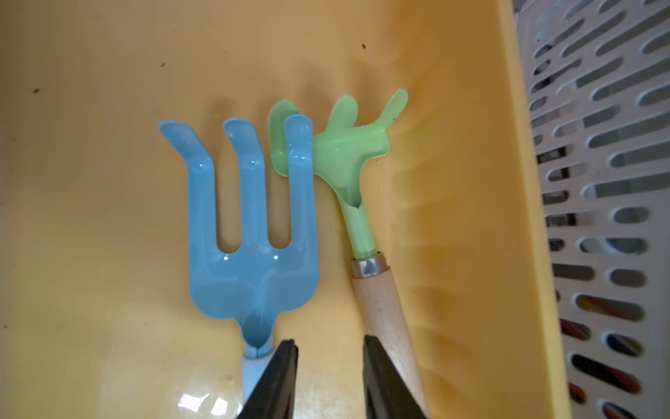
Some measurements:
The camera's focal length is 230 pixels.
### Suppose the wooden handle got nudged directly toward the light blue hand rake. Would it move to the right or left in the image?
left

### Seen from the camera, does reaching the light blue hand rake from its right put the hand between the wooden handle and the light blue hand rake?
yes

